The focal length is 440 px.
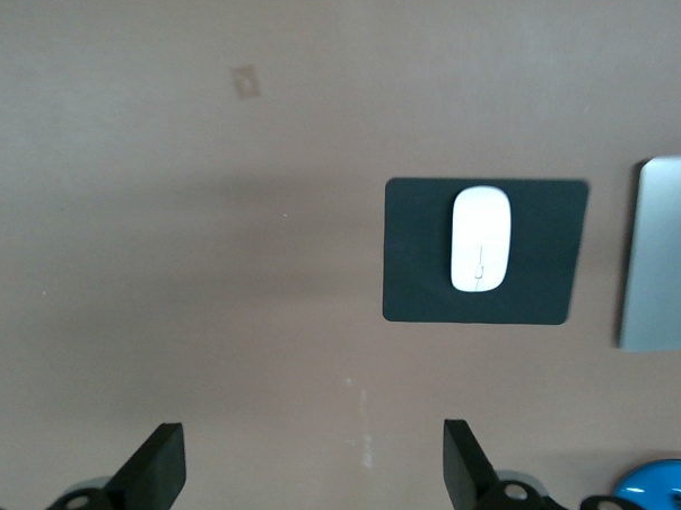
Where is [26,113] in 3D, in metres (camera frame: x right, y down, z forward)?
(-0.325, -0.147, 0.455)

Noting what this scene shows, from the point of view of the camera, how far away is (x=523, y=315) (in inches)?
19.04

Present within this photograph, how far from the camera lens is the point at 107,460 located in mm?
587

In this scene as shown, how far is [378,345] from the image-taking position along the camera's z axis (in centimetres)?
50.7

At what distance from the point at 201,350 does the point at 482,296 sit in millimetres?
335

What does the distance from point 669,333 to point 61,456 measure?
775 millimetres

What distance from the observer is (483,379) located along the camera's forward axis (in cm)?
51.1

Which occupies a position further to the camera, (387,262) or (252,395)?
(252,395)

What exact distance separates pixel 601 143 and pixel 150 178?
460mm

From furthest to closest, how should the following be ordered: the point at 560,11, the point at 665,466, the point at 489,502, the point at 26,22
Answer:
1. the point at 665,466
2. the point at 26,22
3. the point at 560,11
4. the point at 489,502

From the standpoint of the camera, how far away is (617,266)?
1.510 feet

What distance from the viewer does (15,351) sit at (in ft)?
1.784

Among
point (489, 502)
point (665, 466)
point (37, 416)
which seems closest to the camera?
point (489, 502)

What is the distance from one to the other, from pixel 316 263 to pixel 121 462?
1.305 ft

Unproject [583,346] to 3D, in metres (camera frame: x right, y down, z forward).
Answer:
(0.276, 0.105, 0.490)

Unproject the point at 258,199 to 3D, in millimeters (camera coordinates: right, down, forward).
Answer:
(-87, -59, 466)

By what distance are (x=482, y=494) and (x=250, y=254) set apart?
1.325 feet

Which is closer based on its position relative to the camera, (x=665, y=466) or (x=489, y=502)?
(x=489, y=502)

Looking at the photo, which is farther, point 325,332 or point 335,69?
point 325,332

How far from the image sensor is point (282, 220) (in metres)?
0.471

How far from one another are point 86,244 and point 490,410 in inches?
20.12

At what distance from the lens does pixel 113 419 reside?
0.565m

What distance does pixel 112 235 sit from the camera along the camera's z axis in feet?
1.604
